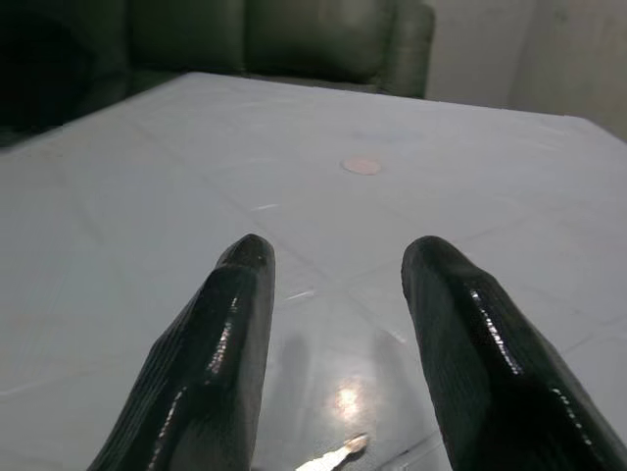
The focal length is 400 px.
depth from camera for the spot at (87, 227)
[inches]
About 11.8 inches from the camera.

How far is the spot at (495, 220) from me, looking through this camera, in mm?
About 350 millimeters from the camera.

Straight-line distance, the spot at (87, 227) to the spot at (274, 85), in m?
About 0.691 meters, straight-line.

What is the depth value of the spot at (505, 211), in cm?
Estimated at 36.6 centimeters.

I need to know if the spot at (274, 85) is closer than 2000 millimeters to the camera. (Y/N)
Y

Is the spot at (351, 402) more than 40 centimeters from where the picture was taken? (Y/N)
N

